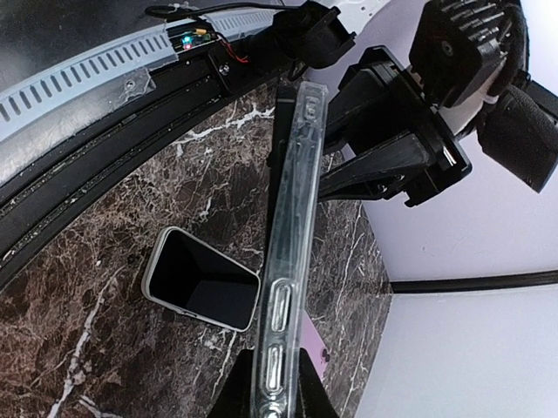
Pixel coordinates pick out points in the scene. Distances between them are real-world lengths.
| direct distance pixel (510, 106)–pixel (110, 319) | 14.0 in |
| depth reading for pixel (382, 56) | 6.4 in |
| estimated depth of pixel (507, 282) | 25.8 in |
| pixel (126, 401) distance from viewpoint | 8.6 in |
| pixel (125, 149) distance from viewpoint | 10.1 in |
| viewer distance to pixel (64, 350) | 7.3 in |
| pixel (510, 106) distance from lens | 6.0 in |
